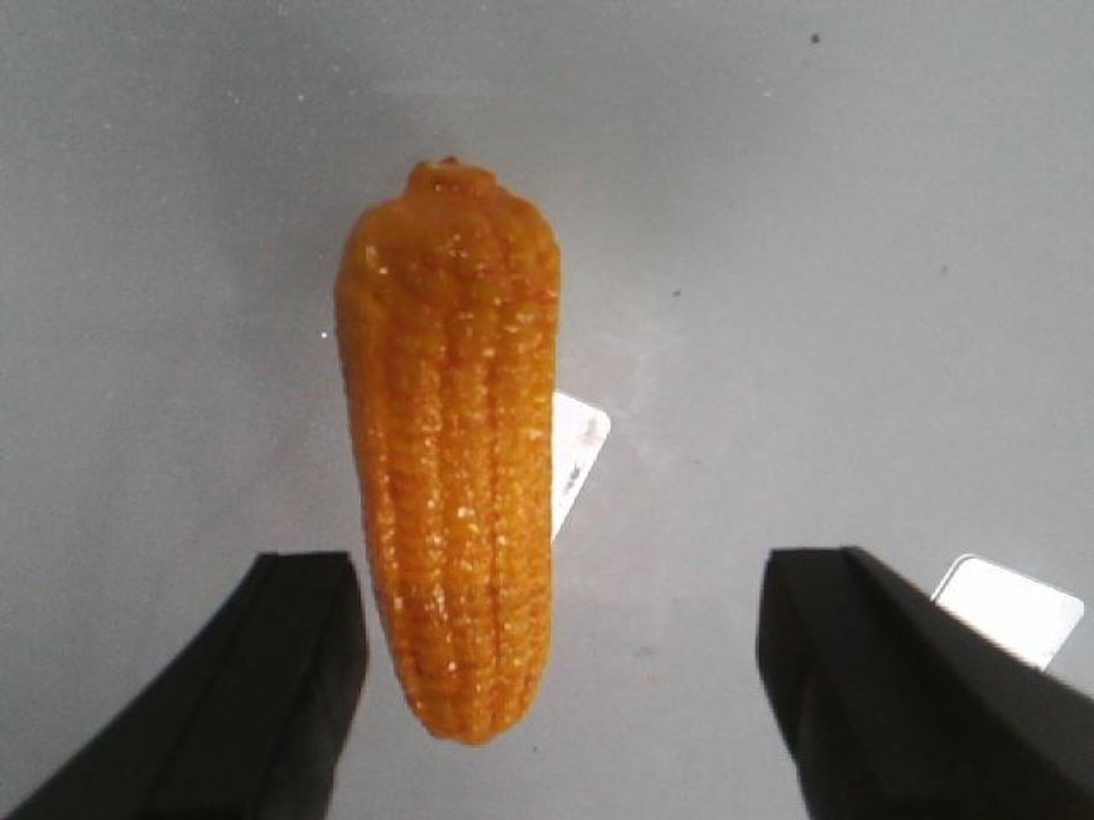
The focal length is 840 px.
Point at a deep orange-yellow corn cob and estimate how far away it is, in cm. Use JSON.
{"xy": [447, 291], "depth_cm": 15.3}
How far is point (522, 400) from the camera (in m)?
0.164
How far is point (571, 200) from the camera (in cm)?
19.3
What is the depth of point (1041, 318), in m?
0.213
